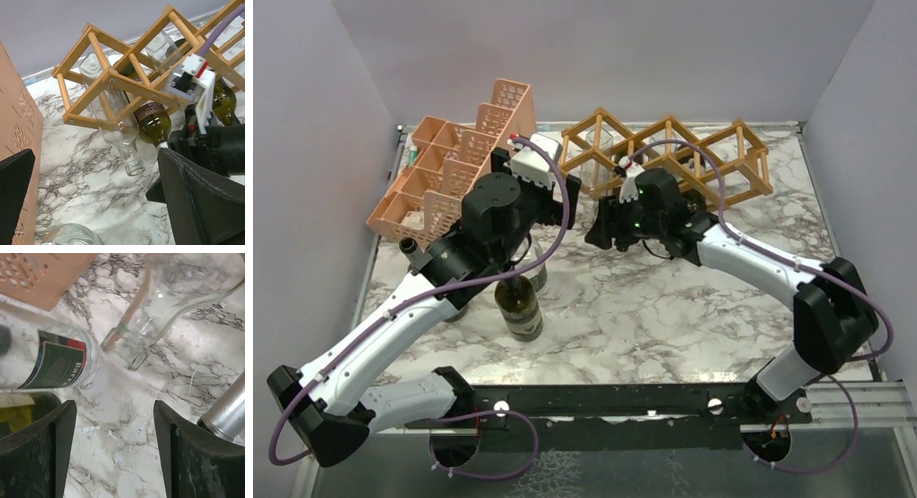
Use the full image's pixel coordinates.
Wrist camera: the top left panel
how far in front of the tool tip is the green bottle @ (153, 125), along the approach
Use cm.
That'd be 19.5cm.

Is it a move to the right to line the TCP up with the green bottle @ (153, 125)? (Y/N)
Y

